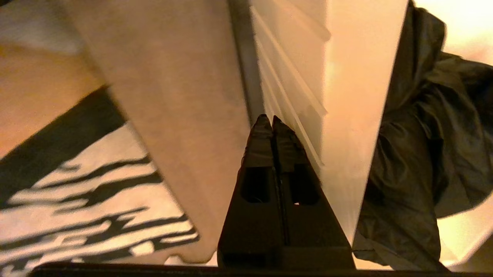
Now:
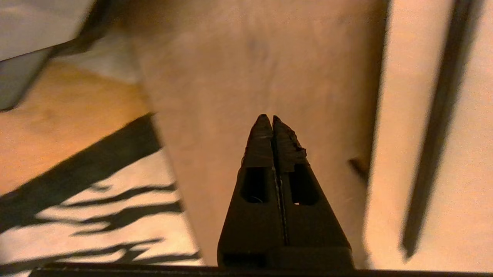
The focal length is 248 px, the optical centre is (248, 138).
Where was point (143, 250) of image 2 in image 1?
[129, 219]
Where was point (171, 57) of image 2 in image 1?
[113, 17]
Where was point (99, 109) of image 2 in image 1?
[43, 86]
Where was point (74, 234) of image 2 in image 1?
[54, 212]
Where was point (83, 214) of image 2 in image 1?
[58, 194]
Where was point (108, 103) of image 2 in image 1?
[51, 79]
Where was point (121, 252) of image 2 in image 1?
[107, 223]
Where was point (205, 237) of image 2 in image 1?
[189, 201]
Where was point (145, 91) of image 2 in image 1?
[92, 61]
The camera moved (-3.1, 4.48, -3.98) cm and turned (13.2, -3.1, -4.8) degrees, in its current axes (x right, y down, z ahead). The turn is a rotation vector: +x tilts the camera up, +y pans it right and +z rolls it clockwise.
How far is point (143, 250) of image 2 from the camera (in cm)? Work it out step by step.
Match in image 1: (129, 219)
Lens distortion: small
Corrected for the turn = (129, 219) rotated by (-13.2, 3.1, 4.8) degrees = (124, 274)
Shift in y = 274 − 250 = 24 px
Pixels from centre = 274 − 138 = 136 px
Depth = (focal length × move down − pixels from centre × move ahead) ÷ shift = (248 × 4.48 − 136 × (-3.98)) ÷ 24 = (1111.04 − (-541.28)) ÷ 24 = 1652.32 ÷ 24 = 68.8 cm
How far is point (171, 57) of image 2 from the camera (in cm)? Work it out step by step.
Match in image 1: (113, 17)
Lens distortion: small
Corrected for the turn = (113, 17) rotated by (-13.2, 3.1, 4.8) degrees = (147, 75)
Shift in x = 147 − 171 = -24 px
Pixels from centre = 147 − 248 = -101 px
Depth = (focal length × move right − pixels from centre × move ahead) ÷ shift = (248 × (-3.1) − (-101) × (-3.98)) ÷ (-24) = (-768.8 − 401.98) ÷ (-24) = -1170.78 ÷ (-24) = 48.8 cm
